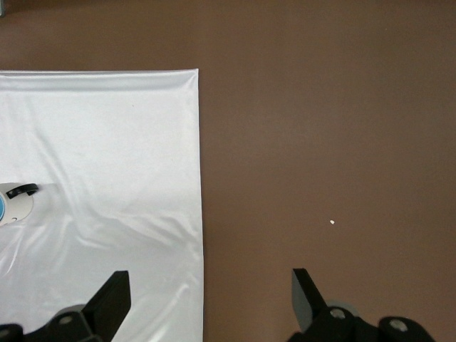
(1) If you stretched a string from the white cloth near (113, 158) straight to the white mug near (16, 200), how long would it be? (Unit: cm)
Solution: The real-world distance between the white cloth near (113, 158) and the white mug near (16, 200) is approximately 20.9 cm.
